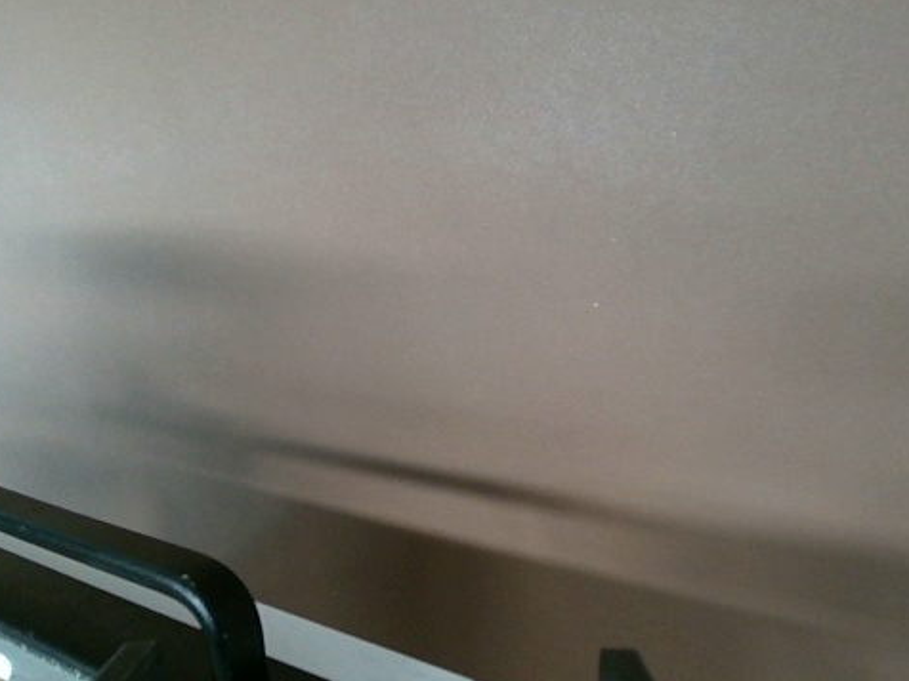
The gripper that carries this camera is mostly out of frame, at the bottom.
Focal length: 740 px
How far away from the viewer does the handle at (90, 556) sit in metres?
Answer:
About 0.191 m
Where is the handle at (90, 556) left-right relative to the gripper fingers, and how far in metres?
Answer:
0.079 m left
